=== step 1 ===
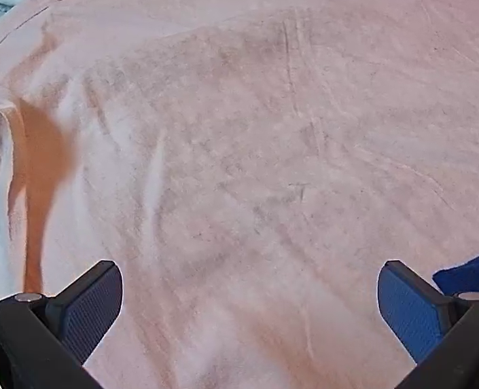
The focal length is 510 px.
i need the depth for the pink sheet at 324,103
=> 32.2 centimetres
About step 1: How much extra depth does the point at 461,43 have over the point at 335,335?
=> 15.5 centimetres
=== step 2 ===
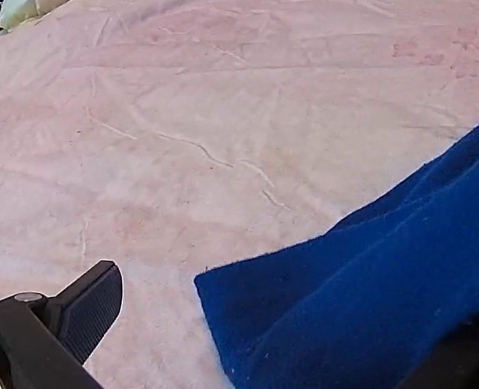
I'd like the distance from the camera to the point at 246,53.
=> 38.0 centimetres
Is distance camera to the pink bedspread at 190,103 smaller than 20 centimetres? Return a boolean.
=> false
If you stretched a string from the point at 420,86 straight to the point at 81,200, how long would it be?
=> 22.1 centimetres
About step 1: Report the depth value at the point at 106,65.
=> 32.9 centimetres
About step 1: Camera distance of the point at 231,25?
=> 36.4 centimetres
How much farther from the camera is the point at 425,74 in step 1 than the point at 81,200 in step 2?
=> 5.6 centimetres
